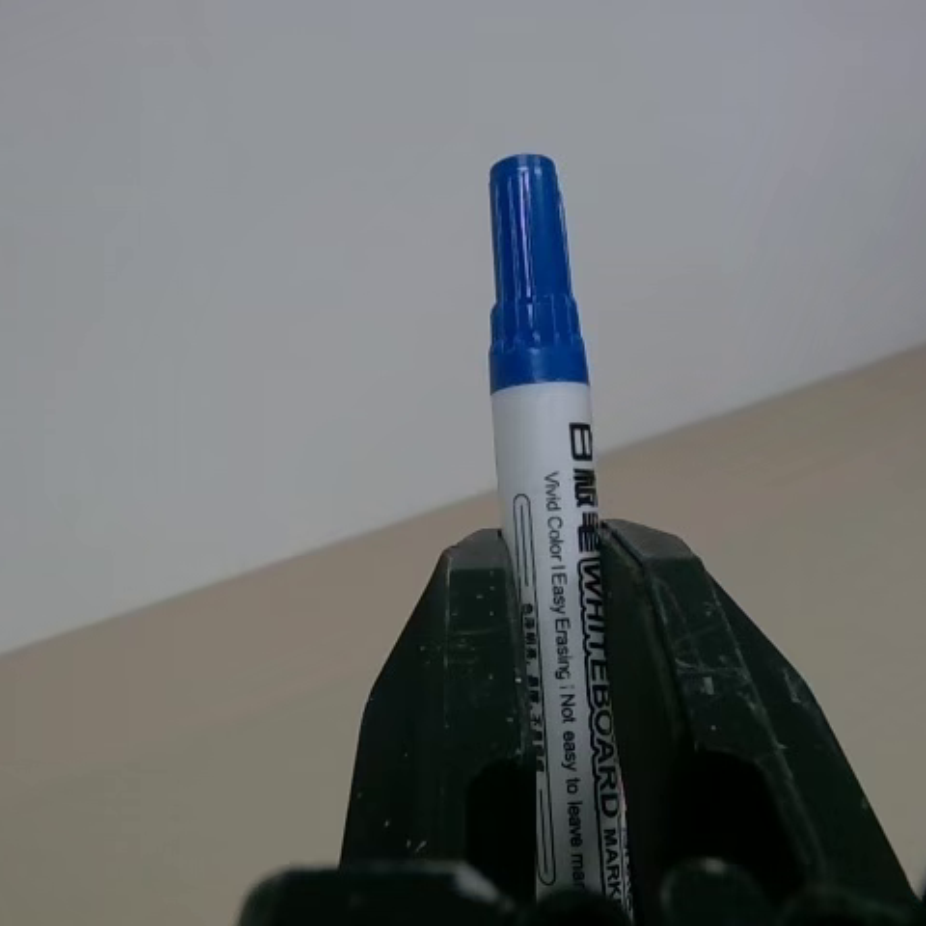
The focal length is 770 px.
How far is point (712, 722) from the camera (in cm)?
6.1
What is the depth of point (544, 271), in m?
0.10
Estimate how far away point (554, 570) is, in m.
0.09
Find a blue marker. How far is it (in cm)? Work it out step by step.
Pixel: (535, 504)
Edge pixels: (506, 543), (598, 535)
Size in pixels = sqrt((598 - 506)^2 + (543 - 535)^2) = 92 px
Physical size: about 1.1 cm
Depth = focal length * physical size / size in pixels = 770 * 1.1 / 92 = 9.2 cm
